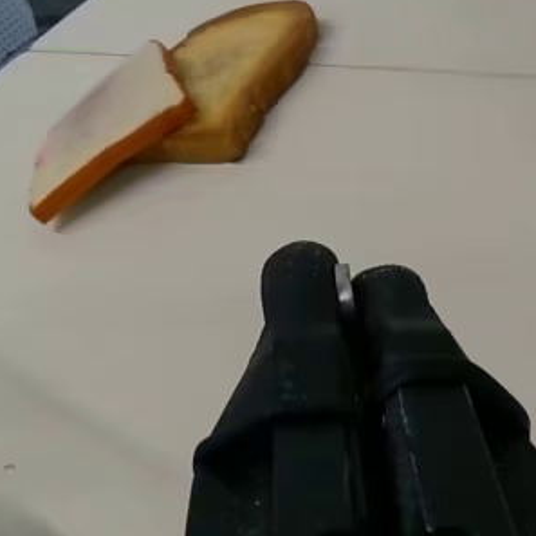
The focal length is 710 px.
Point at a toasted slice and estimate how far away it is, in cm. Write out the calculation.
Position in the image: (139, 103)
Edges: (30, 182), (174, 76)
Apparent size = √((174 - 30)² + (182 - 76)²) = 179 px
Real size ≈ 10.4 cm
Distance from the camera = focal length · real size / apparent size = 710 · 10.4 / 179 = 41.3 cm
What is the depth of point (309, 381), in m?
0.069
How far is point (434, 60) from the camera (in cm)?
35.7
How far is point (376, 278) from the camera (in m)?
0.095
